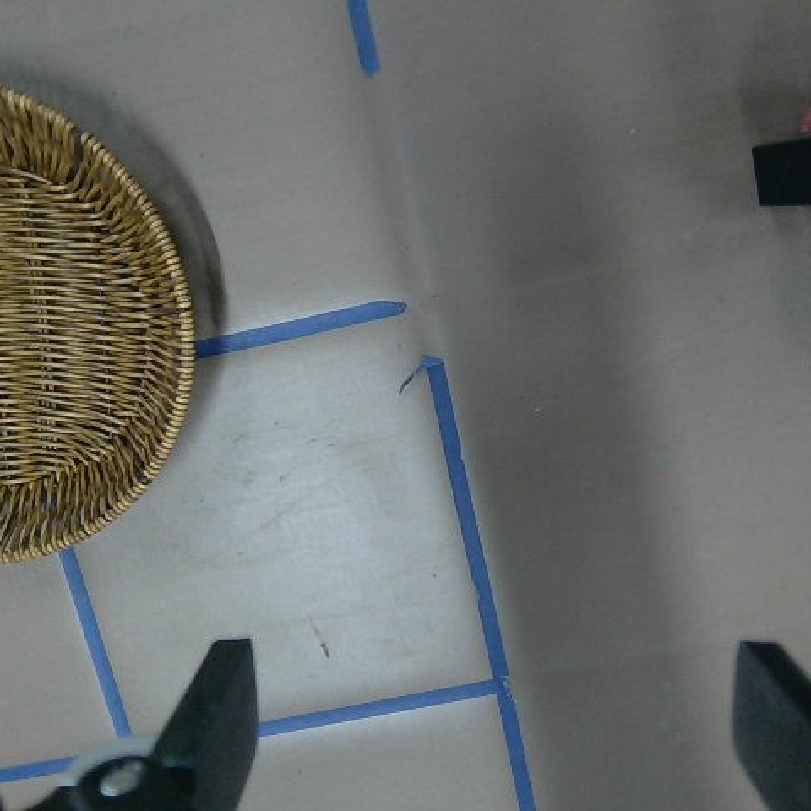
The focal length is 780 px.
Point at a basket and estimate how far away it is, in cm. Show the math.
Location: (27, 257)
Edge pixels: (31, 98), (31, 558)
Span in pixels = 558 − 98 = 460 px
Actual span ≈ 23.0 cm
Distance from the camera = focal length × actual span / span in pixels = 780 × 23.0 / 460 = 39.0 cm
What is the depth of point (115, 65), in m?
0.400
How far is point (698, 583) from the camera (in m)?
0.451
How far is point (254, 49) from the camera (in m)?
0.399
